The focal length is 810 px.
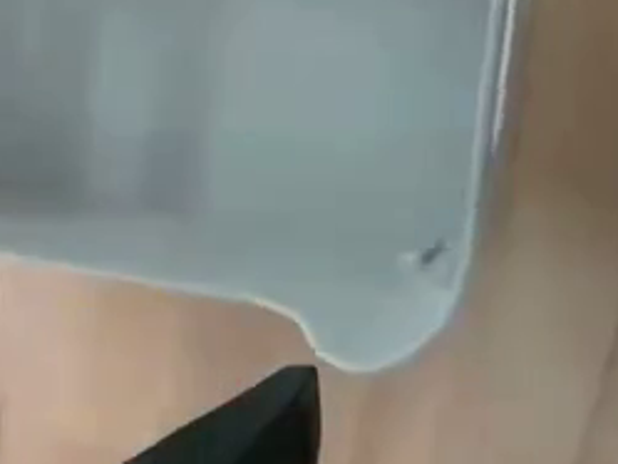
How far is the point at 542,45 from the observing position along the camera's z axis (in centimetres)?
20.6

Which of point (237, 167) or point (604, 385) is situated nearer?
point (604, 385)

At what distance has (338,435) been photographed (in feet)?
0.819

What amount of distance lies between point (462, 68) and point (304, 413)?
0.141m

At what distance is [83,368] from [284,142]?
10.8cm

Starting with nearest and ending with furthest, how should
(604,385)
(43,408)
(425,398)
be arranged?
(604,385), (425,398), (43,408)

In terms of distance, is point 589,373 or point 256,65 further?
point 256,65

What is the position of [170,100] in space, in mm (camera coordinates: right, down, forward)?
(-40, -39, 252)

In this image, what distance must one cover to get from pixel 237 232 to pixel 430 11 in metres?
0.088

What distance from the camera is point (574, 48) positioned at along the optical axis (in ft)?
0.666

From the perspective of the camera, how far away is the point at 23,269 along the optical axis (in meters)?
0.286

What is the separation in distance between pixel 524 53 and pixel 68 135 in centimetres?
14.5

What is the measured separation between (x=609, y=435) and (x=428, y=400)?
2.12 inches

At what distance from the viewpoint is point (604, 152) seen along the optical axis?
20.4cm

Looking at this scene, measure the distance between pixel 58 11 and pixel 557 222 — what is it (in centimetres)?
16.3

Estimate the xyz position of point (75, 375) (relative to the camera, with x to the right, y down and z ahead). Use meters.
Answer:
(-0.076, 0.049, 0.286)

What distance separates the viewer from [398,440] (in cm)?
24.2

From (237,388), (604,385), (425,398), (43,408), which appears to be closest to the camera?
(604,385)

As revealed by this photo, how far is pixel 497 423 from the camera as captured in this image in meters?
0.228

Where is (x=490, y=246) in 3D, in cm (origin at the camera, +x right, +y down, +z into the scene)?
(5.1, 0.4, 22.0)

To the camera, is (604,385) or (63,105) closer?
(604,385)

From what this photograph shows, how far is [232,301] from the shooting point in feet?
0.838

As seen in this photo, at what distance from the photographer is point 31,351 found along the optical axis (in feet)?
0.955
